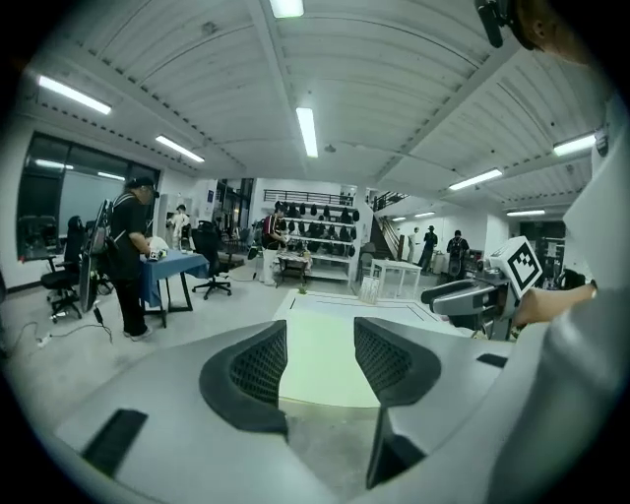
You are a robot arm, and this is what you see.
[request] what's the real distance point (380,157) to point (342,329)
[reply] around 3.34 meters
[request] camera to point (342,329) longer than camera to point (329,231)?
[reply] nope
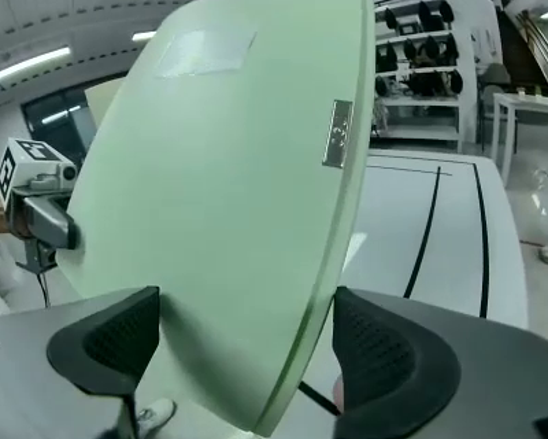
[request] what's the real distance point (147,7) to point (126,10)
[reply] around 0.32 meters
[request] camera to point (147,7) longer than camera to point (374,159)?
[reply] yep
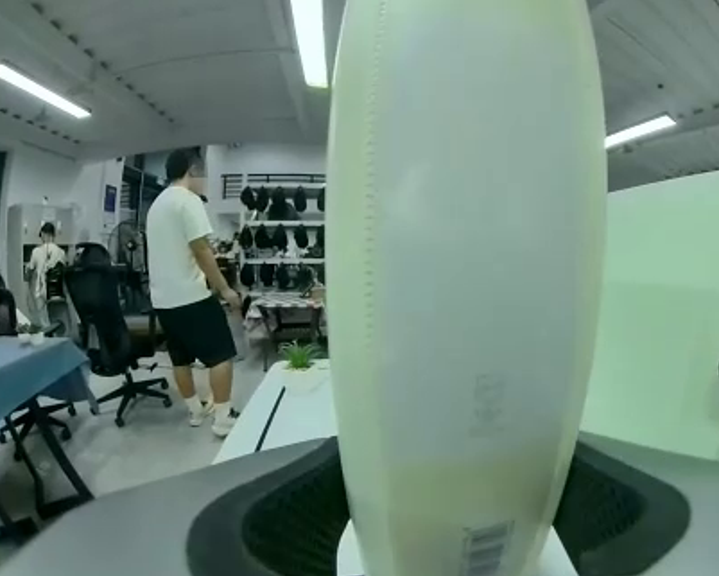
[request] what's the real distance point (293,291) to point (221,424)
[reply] around 1.76 meters
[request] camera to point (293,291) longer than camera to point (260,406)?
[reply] yep
